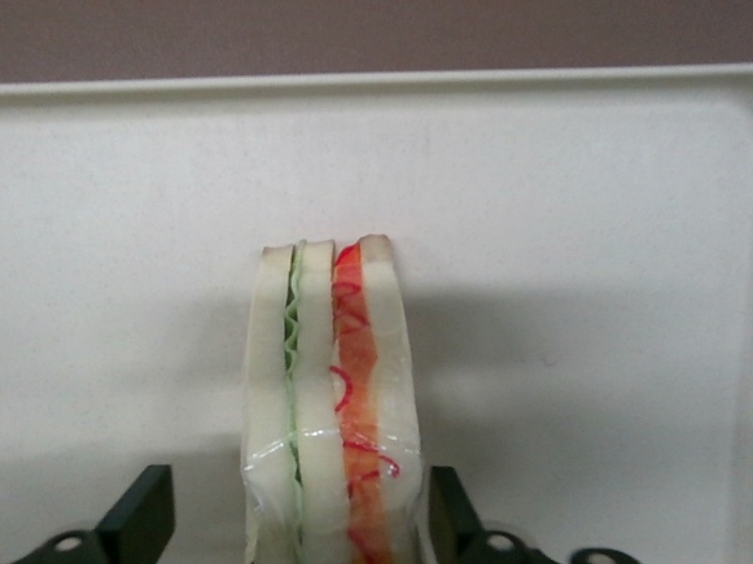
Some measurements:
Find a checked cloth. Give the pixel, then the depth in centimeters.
No checked cloth in view, so I can't say.
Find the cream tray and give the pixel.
(79, 259)
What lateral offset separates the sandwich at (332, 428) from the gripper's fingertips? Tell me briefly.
To be in line with the sandwich at (332, 428), the fingertips should slide 0.9 cm right.
